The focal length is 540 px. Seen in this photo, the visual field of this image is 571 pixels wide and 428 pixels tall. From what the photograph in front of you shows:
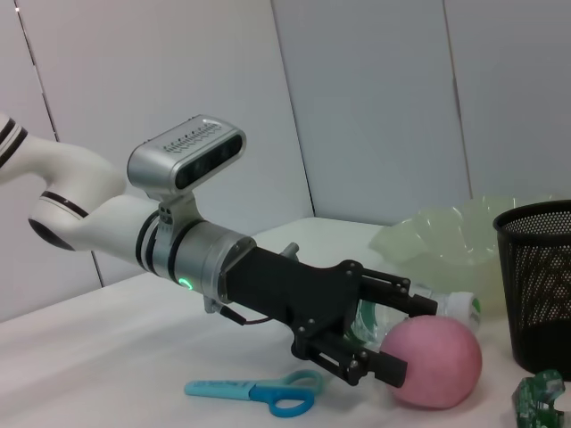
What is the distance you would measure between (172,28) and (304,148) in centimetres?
30.6

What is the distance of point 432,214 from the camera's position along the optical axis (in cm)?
64.4

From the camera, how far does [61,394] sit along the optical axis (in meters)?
0.506

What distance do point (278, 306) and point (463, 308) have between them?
0.475ft

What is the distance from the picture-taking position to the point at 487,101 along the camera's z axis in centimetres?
62.3

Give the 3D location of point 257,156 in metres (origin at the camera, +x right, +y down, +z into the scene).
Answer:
(-0.062, -0.106, 0.973)

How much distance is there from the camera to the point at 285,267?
1.299 ft

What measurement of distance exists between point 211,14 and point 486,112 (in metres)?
0.505

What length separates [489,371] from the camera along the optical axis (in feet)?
1.290

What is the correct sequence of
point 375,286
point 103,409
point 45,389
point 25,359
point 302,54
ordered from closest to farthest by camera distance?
point 375,286, point 103,409, point 45,389, point 25,359, point 302,54

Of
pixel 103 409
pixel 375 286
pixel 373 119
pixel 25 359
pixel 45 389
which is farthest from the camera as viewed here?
pixel 373 119

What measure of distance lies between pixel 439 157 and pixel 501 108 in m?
0.118

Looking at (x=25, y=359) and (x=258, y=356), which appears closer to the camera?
(x=258, y=356)

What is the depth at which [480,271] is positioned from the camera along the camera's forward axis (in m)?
0.459

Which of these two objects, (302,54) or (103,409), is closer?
(103,409)

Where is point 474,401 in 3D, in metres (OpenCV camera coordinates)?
(0.121, 0.124, 0.362)

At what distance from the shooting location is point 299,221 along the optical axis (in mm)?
1010

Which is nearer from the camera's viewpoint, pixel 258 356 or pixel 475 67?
pixel 258 356

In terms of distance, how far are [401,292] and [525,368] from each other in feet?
0.327

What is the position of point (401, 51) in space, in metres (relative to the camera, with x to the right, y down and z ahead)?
(0.145, -0.217, 0.718)

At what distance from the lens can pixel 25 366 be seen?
594mm

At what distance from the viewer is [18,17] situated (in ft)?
2.516

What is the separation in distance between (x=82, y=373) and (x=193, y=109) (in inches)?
19.58
